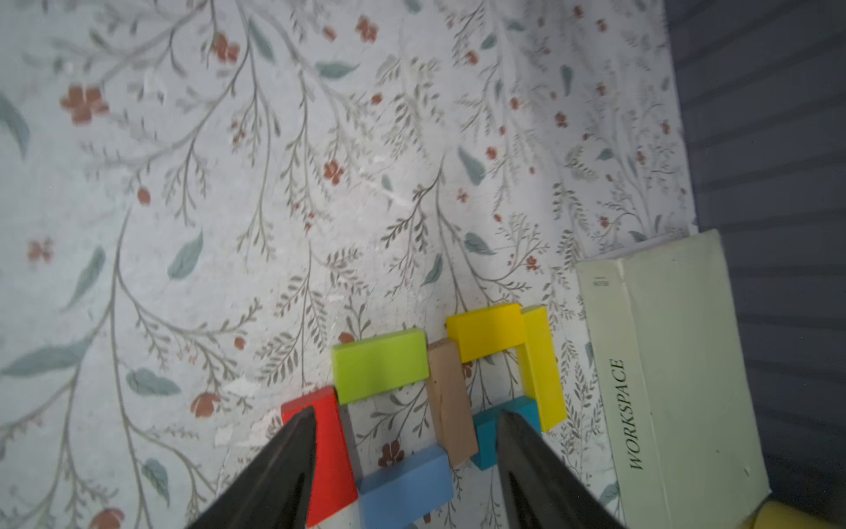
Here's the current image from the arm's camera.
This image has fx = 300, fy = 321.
Operator: 43 mm of clearance, enough for the building blocks?
Robot: yes
Operator: Estimate the physical length of one of the building blocks from the picture. Answer in a sentence.
Robot: The longest side of one of the building blocks is approximately 81 mm.
Operator: So how far away from us is the building blocks in this picture? Answer in a sentence.
Robot: In camera coordinates, the building blocks have a depth of 205 mm.
Operator: Work out how far the tabletop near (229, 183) is from the camera's viewpoint. Answer in a sentence.
Robot: The tabletop appears at a camera distance of 172 mm.
Operator: the depth at the pale green book? Answer in a sentence.
Robot: The pale green book appears at a camera distance of 277 mm.
